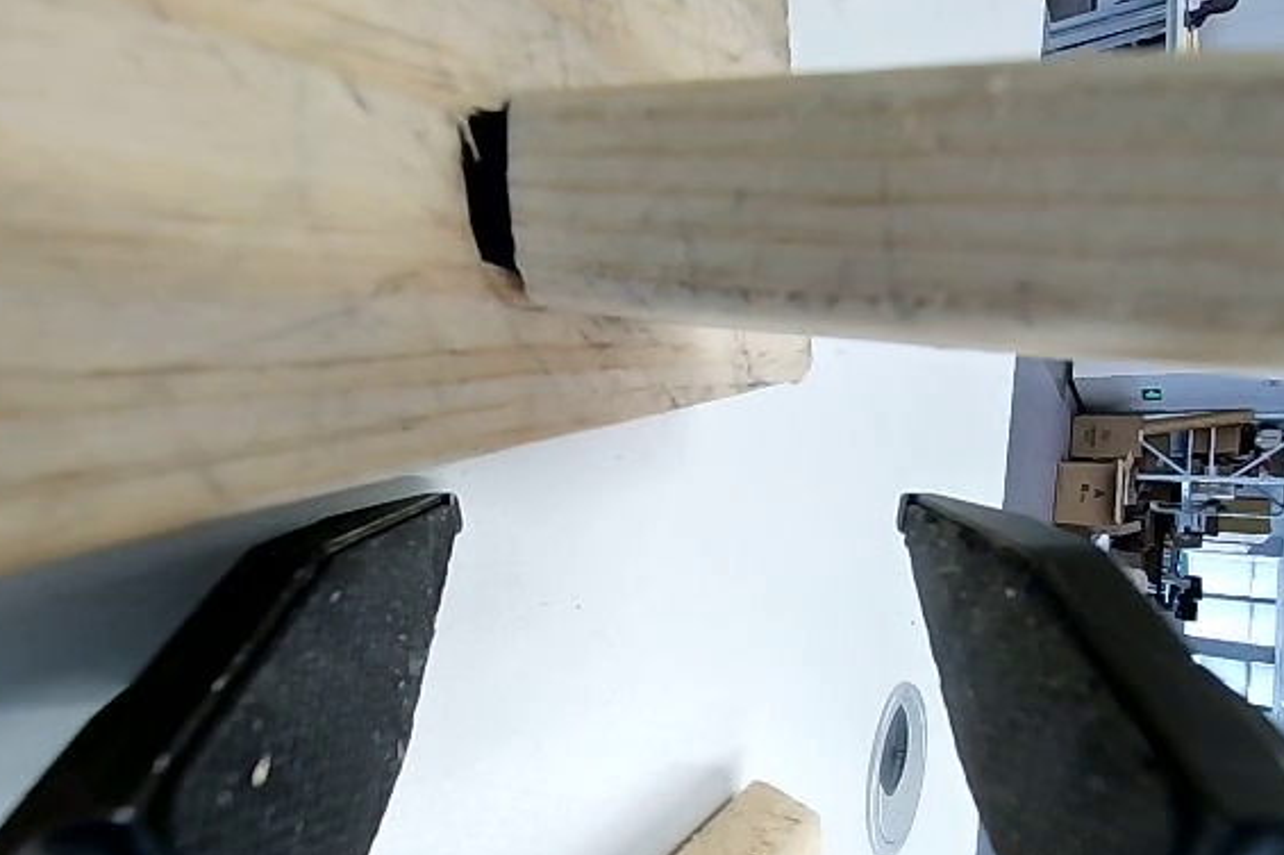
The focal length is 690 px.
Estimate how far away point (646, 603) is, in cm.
13.0
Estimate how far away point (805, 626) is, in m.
0.183
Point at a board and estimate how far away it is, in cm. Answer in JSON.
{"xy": [264, 160], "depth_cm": 5.3}
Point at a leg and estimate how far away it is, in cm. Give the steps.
Pixel: (966, 214)
Edges: (964, 67), (964, 346)
Size in pixels = 346 − 67 = 279 px
Actual size ≈ 2.1 cm
Distance = focal length × actual size / size in pixels = 690 × 2.1 / 279 = 5.2 cm
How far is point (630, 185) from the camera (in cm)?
6.4
